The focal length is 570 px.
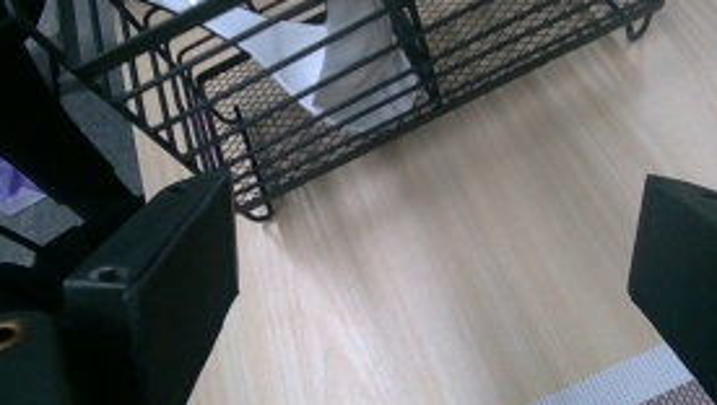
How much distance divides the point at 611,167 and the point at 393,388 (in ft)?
0.417

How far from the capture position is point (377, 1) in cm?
17.6

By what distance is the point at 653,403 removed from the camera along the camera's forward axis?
0.198 meters

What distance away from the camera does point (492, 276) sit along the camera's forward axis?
0.230 m

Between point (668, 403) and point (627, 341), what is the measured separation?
0.024m

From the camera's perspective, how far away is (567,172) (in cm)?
23.7

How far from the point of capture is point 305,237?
0.858 ft

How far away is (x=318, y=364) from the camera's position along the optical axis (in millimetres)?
238

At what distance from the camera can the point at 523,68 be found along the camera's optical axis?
0.226 meters

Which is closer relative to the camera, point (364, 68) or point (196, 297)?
point (196, 297)

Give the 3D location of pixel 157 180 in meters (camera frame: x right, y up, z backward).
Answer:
(-0.104, 0.012, -0.298)

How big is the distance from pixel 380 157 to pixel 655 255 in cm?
18.2

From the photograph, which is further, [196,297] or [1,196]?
[1,196]

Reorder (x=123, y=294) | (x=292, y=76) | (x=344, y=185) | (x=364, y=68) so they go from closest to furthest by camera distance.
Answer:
(x=123, y=294) < (x=364, y=68) < (x=292, y=76) < (x=344, y=185)

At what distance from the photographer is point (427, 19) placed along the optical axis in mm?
287

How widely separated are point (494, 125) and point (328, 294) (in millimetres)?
106

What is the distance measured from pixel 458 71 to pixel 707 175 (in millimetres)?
117

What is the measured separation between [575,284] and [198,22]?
0.546 ft

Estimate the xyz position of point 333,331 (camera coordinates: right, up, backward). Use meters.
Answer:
(-0.010, -0.054, -0.242)

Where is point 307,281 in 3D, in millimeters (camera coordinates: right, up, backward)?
(-22, -35, -253)

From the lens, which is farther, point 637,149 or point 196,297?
point 637,149

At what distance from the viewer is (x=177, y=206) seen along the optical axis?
0.280ft

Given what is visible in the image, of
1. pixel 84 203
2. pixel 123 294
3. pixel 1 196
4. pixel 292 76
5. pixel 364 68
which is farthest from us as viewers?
pixel 1 196
